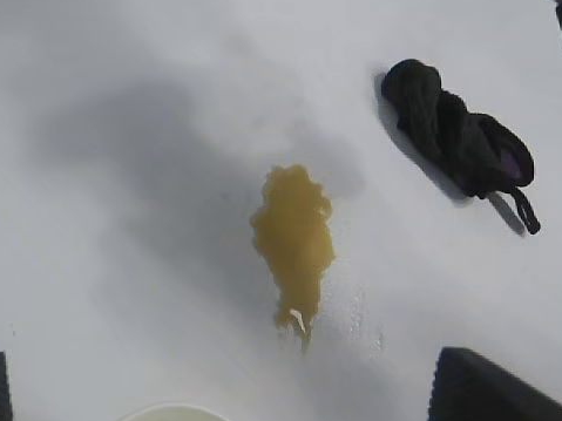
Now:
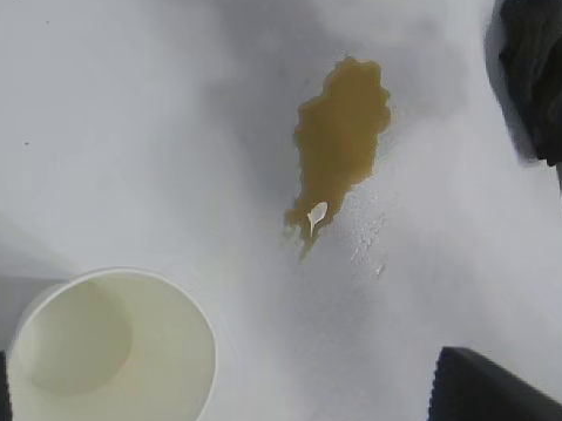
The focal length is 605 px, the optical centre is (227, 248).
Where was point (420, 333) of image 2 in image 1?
hidden
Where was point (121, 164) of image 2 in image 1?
[108, 322]
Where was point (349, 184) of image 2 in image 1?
[319, 272]
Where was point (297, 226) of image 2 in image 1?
[288, 325]
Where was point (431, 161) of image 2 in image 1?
[380, 229]
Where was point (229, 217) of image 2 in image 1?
[224, 338]
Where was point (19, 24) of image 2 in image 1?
out of view
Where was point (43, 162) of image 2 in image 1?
[36, 344]
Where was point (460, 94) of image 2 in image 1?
[380, 167]
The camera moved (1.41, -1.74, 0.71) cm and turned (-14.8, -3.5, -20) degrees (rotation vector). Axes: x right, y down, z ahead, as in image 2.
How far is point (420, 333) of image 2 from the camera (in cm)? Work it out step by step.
In image 1: hidden, so can't triangulate
Estimated depth ~ 35.8 cm
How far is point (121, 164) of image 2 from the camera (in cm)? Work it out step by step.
In image 1: (108, 322)
Lens distortion: small
Without the rotation = (108, 322) rotated by (14.8, 3.5, 20) degrees = (154, 129)
Disparity in y = 129 - 164 = -35 px
Pixels from centre = 129 - 248 = -119 px
Depth = (focal length * move down - pixels from centre * move ahead) / disparity = (605 * (-1.74) - (-119) * 0.71) / (-35) = (-1052.7 - (-84.49)) / (-35) = -968.21 / (-35) = 27.7 cm
